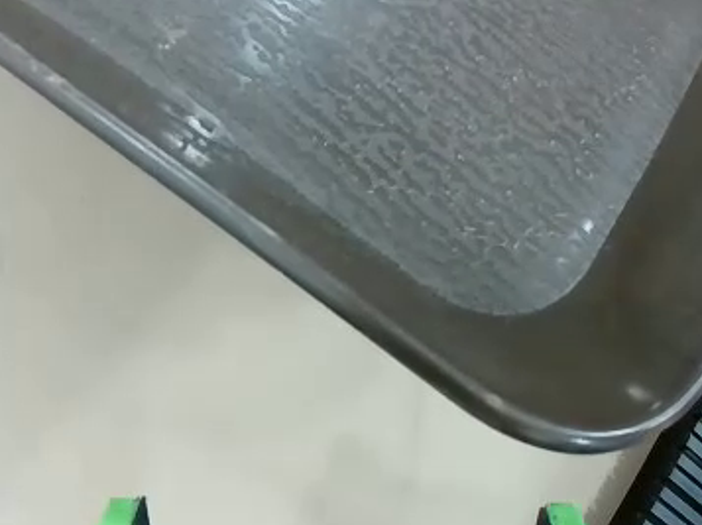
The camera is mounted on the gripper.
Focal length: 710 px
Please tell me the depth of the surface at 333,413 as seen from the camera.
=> 25.9 centimeters
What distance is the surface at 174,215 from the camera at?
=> 26.6 centimeters
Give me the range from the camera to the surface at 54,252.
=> 25.5 centimeters
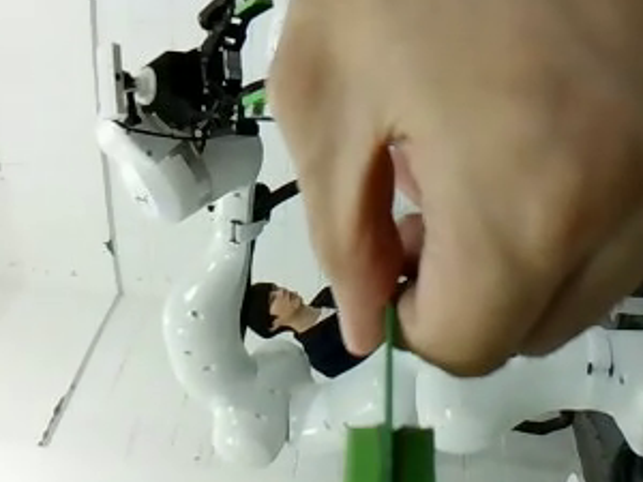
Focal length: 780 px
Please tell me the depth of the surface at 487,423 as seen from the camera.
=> 88.5 centimeters
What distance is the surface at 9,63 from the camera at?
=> 321.1 centimeters
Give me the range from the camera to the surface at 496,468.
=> 327.6 centimeters
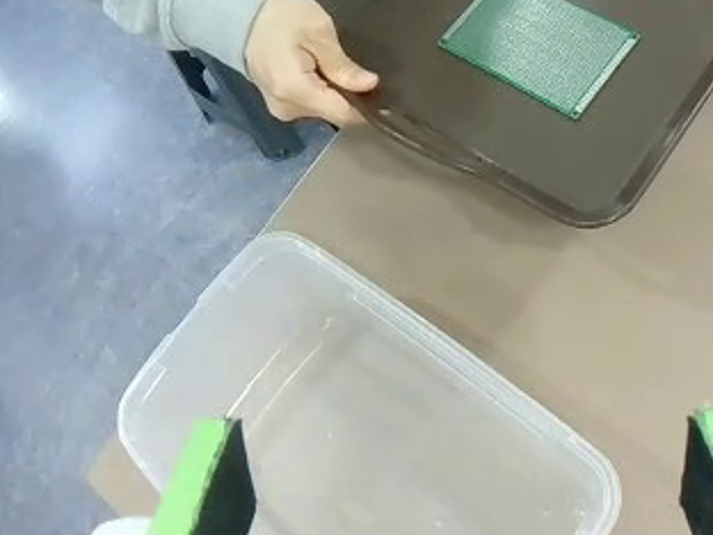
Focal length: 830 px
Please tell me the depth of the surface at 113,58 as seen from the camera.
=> 218.3 centimeters
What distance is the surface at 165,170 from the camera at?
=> 196.2 centimeters
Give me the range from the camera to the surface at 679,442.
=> 55.3 centimeters
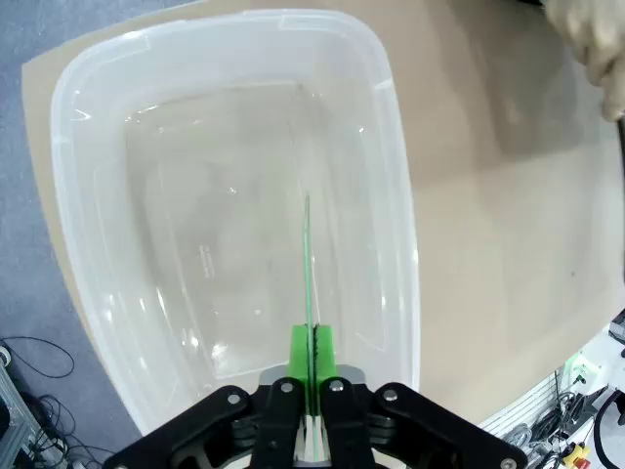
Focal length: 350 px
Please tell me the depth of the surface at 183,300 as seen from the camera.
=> 29.4 centimeters
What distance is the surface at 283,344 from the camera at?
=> 32.9 centimeters
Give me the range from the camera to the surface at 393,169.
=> 22.5 centimeters
